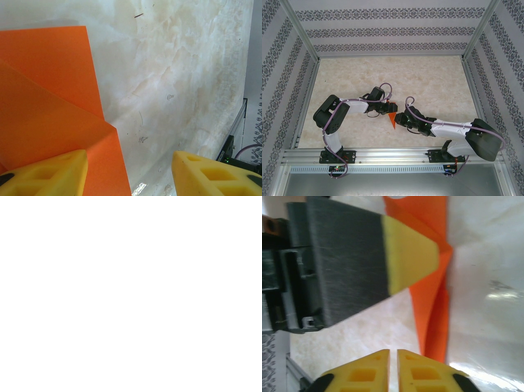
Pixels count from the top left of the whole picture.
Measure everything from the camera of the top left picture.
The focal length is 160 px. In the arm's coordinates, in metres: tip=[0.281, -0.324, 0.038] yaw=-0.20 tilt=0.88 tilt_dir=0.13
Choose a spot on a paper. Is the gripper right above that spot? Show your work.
Paper: at (45, 102)
Where the gripper would land: (107, 147)
Error right in the image ~ -0.035 m
Error up in the image ~ 0.036 m
Image right, in the arm's axes = (cos(yaw), sin(yaw)) = (cos(-0.20), sin(-0.20)) = (0.980, -0.199)
Image up, in the arm's axes = (-sin(yaw), cos(yaw)) = (0.199, 0.980)
Move = error right * image right + error up * image up = -0.035 * (0.980, -0.199) + 0.036 * (0.199, 0.980) = (-0.027, 0.042) m
Target = tip + move = (0.281, -0.324) + (-0.027, 0.042) = (0.254, -0.282) m
Length of the move = sqrt((-0.027)**2 + 0.042**2) = 0.050 m
Lined up (within 0.02 m)? 0.050 >= 0.02, so no
